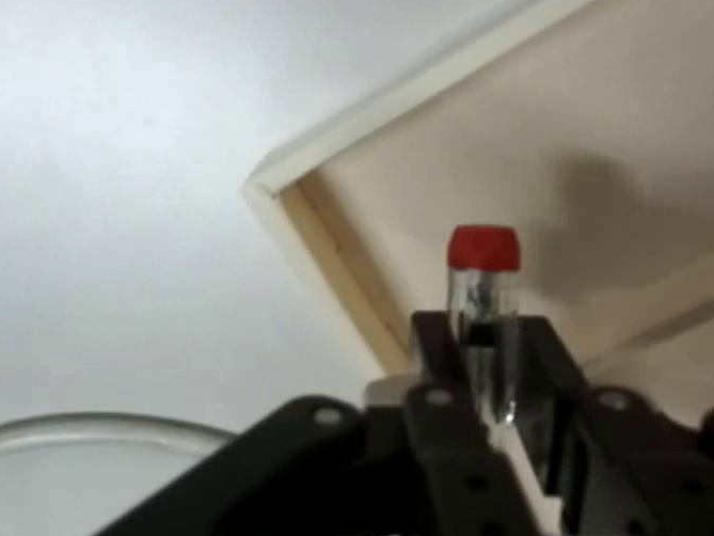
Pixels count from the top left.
Looking at the pen seen at x=484, y=292 and the point at x=704, y=220, the camera sits closer to the pen seen at x=484, y=292.
The point at x=42, y=287 lies at roughly 9 in from the camera.
Straight-line distance, the point at x=432, y=497 to the pen seen at x=484, y=292: 3 in.
